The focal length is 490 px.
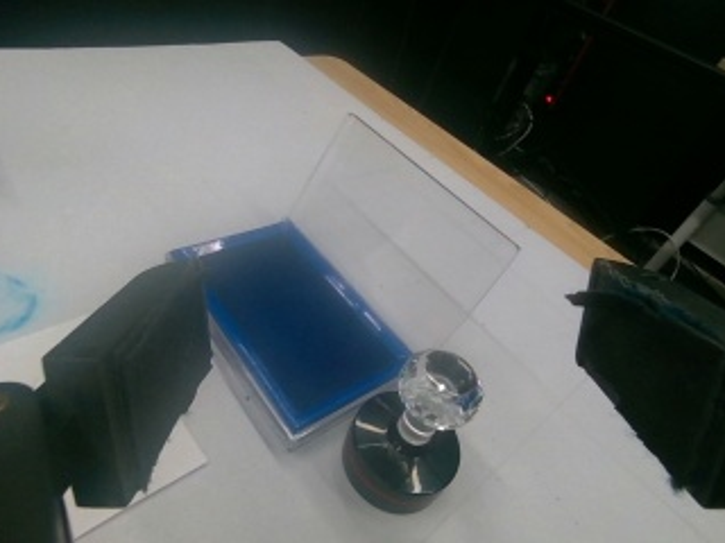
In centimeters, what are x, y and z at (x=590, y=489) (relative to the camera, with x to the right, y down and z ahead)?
(12.1, 11.7, 26.3)

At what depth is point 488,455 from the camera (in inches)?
10.29

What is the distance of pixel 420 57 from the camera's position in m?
1.44

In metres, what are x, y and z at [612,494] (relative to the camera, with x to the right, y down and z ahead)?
(0.134, 0.120, 0.265)

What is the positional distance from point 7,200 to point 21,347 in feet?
0.39

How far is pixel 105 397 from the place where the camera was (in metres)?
0.06

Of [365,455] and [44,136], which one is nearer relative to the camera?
[365,455]

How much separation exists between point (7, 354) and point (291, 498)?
151mm

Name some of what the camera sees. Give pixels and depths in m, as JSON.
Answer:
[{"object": "stamp", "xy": [408, 437], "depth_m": 0.218}]

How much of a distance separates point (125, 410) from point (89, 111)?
0.41 metres

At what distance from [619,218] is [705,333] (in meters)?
1.90

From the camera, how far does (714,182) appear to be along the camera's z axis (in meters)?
1.46

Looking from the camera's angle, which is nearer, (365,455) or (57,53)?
(365,455)

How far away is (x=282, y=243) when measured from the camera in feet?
1.04

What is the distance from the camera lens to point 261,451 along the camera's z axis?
0.752 feet

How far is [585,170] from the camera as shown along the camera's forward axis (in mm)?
1853

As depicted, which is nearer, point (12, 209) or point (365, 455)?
point (365, 455)

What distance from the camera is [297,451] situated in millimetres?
235
